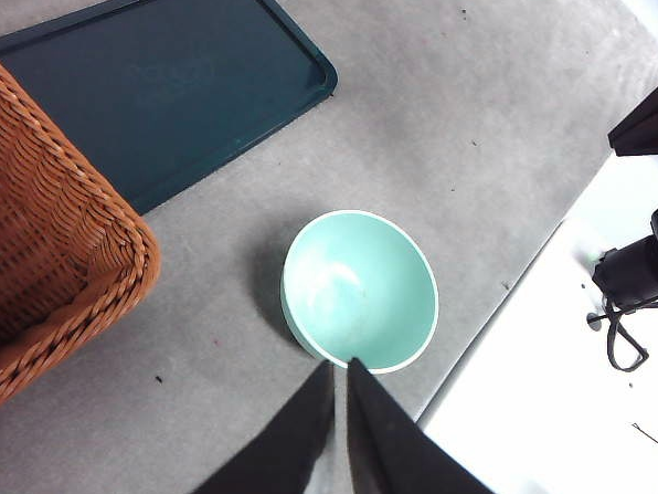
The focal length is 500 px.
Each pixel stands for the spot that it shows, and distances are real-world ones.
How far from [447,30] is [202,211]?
0.39m

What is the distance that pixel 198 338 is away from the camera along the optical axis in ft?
1.14

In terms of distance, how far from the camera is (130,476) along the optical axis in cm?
30.2

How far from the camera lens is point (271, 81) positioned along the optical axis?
0.46 m

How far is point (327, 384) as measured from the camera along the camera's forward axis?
106 millimetres

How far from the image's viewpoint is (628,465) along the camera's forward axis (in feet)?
1.47

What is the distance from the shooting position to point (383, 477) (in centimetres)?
7.4

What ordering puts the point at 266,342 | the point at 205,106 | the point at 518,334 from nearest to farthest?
the point at 266,342 → the point at 205,106 → the point at 518,334

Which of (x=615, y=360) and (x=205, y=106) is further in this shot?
(x=615, y=360)

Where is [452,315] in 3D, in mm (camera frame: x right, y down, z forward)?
(109, 61, 440)

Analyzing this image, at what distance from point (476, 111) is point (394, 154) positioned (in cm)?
13.9

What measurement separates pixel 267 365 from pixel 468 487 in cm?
30.1

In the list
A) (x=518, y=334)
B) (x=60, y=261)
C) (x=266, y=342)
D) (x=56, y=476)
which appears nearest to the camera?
(x=56, y=476)

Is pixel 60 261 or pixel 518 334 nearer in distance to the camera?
pixel 60 261

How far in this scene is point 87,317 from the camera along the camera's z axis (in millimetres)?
263

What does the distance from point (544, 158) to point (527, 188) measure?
6.0cm

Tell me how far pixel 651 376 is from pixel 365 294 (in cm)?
32.7

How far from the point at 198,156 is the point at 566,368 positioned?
37.9cm

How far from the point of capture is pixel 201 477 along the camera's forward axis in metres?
0.32

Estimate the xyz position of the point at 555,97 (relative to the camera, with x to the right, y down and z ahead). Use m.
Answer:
(0.286, -0.188, 0.630)

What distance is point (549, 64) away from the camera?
65.4 cm

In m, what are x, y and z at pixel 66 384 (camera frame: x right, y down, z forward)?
(-0.158, 0.083, 0.308)

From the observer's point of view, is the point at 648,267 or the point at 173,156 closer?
the point at 173,156
